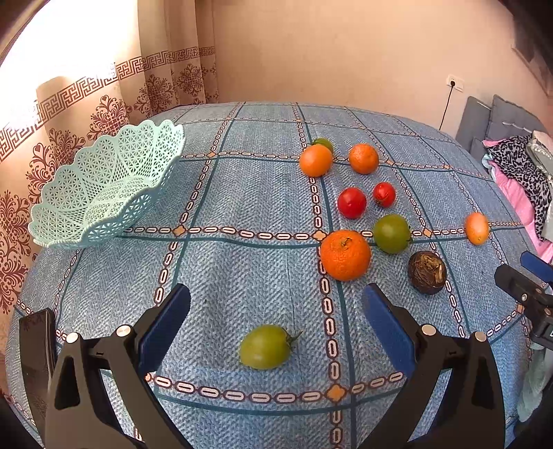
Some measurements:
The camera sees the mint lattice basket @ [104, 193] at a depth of 21.3 cm.
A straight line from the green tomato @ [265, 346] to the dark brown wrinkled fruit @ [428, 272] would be 13.5 cm long.
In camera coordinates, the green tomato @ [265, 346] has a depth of 10.5 cm.
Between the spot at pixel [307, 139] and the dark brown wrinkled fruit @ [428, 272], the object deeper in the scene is the spot at pixel [307, 139].
